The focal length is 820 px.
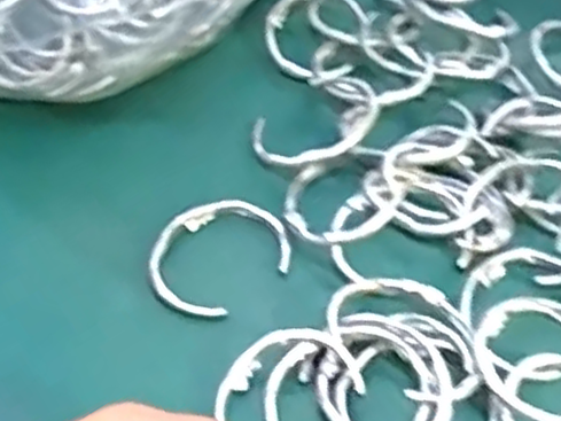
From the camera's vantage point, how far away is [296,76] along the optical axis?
45.9 centimetres

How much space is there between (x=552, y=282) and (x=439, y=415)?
0.322ft

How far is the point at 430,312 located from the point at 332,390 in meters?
0.061

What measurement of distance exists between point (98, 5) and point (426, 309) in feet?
0.721

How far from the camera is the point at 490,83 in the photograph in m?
0.469

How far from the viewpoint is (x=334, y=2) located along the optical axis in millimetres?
509

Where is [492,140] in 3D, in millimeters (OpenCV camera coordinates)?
(105, -35, 423)

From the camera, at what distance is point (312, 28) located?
0.484 meters

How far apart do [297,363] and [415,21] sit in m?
0.241

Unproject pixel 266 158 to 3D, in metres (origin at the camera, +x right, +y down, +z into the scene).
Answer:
(-0.008, -0.026, 0.418)

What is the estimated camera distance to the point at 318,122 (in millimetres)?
436

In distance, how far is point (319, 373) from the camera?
0.340 metres

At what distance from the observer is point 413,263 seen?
15.55 inches

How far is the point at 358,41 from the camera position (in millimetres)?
471

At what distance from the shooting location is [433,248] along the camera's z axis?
393 millimetres

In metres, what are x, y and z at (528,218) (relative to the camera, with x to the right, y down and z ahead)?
(0.116, 0.004, 0.398)
